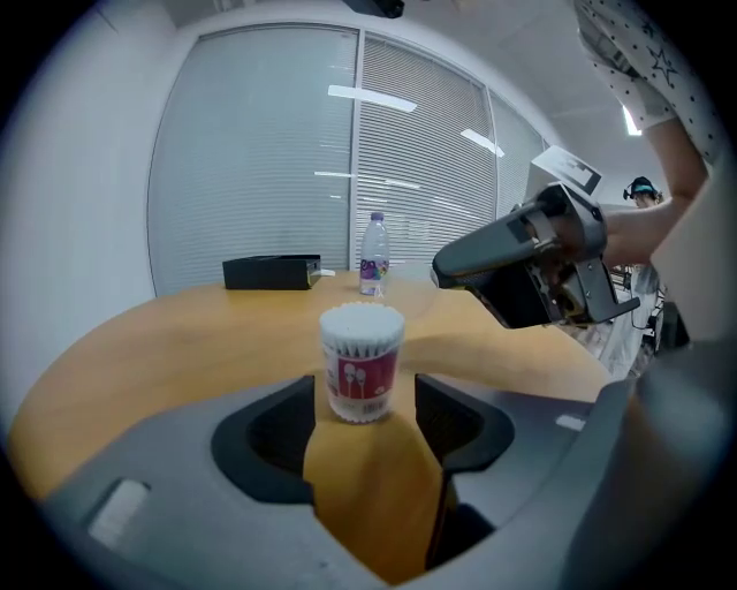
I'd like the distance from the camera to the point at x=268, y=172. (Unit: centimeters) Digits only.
64.3
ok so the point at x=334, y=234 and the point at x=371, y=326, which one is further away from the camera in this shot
point at x=334, y=234
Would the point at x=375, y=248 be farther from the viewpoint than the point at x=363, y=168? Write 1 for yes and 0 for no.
0
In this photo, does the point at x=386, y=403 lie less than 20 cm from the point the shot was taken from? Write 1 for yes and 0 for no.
1
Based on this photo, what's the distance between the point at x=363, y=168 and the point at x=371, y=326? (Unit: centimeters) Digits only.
92.3
